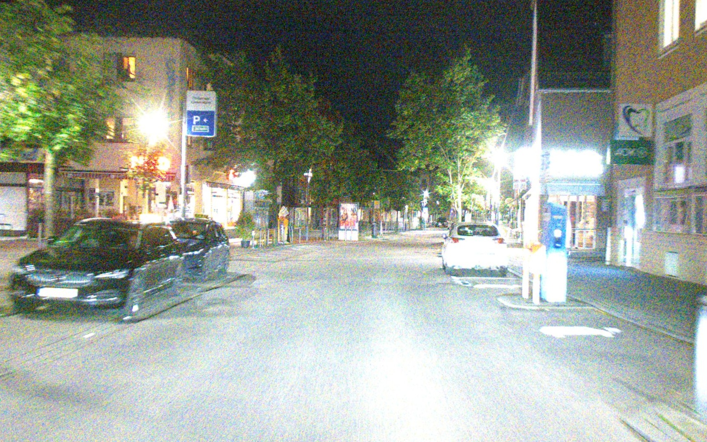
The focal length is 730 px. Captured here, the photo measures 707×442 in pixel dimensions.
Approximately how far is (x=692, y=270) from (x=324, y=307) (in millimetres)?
10312

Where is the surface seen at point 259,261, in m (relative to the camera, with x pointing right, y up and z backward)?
(-3.39, -1.40, -26.54)

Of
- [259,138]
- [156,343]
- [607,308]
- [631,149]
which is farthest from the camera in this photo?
[259,138]

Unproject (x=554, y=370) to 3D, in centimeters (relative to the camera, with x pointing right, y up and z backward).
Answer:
(206, -146, -742)

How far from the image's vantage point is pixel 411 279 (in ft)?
62.7

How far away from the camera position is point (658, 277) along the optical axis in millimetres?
18441

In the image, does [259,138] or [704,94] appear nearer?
[704,94]

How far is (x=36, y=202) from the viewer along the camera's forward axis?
1430 inches

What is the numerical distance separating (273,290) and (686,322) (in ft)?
28.2

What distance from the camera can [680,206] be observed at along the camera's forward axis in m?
18.3

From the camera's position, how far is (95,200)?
38.2 metres

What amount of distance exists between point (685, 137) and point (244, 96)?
23721mm

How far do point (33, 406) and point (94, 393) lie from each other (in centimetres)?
57

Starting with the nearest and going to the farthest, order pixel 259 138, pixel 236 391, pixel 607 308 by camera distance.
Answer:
1. pixel 236 391
2. pixel 607 308
3. pixel 259 138

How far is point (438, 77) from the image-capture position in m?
38.7

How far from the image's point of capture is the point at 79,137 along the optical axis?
14.5 m

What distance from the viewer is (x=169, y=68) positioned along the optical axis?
3782 cm

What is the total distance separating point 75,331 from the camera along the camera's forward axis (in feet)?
34.4

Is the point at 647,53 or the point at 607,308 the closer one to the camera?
the point at 607,308

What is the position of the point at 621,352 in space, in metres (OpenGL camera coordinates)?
(3.09, -1.45, -8.34)

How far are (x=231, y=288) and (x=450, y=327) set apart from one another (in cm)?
752

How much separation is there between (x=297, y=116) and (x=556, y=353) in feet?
98.0

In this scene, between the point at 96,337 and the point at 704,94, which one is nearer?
the point at 96,337
